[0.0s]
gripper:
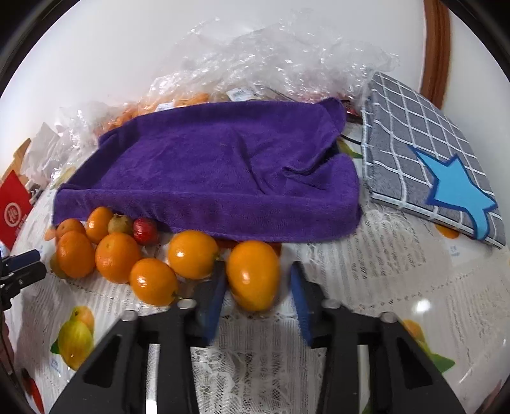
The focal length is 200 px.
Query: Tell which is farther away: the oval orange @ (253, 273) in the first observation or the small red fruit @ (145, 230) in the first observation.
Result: the small red fruit
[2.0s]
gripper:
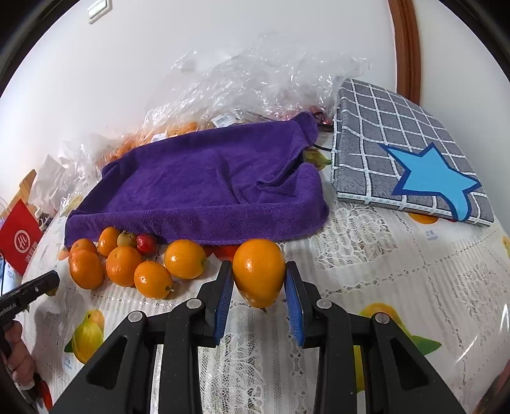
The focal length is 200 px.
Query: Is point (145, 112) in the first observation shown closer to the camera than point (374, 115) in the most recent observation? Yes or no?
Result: no
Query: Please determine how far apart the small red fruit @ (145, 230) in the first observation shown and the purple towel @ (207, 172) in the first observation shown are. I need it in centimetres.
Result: approx. 9.1 cm
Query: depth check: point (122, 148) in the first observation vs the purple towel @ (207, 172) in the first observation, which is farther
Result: point (122, 148) in the first observation
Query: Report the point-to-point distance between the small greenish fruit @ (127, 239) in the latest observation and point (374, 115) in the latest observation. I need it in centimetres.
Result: approx. 38.9 cm
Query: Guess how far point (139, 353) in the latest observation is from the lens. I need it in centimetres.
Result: approx. 4.6 cm
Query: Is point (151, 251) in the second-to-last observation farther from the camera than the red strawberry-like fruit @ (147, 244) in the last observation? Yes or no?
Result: no
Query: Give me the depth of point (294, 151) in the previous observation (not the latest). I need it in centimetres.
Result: approx. 21.4 cm
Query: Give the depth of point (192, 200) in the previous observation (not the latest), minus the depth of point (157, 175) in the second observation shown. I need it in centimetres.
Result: -15.8 cm
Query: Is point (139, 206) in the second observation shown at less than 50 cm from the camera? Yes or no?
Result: yes
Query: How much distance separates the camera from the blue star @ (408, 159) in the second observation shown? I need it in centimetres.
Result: approx. 19.6 cm
